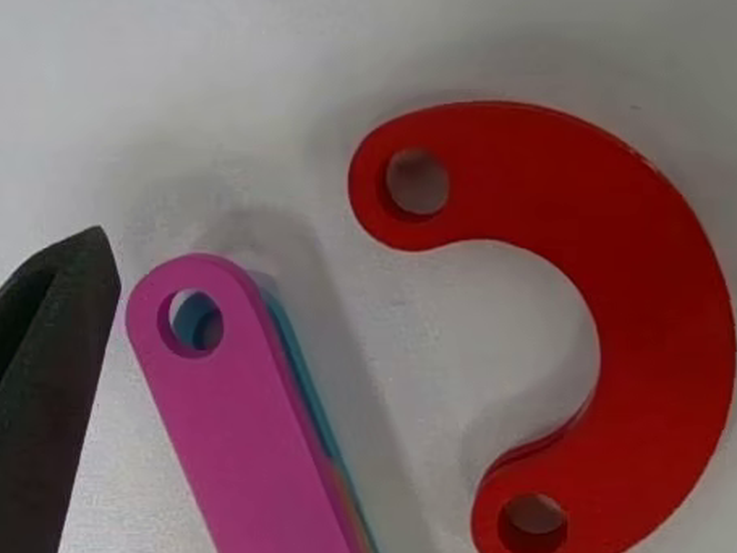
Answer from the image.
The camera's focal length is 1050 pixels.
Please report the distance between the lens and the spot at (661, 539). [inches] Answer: 5.9 inches
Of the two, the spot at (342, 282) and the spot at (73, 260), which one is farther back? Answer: The spot at (342, 282)
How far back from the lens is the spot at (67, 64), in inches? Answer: 6.2 inches
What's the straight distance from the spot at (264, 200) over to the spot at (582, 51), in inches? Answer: 2.0 inches
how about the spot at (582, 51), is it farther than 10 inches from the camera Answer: Nope
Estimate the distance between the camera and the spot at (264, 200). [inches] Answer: 6.0 inches
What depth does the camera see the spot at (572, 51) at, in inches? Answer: 5.5 inches
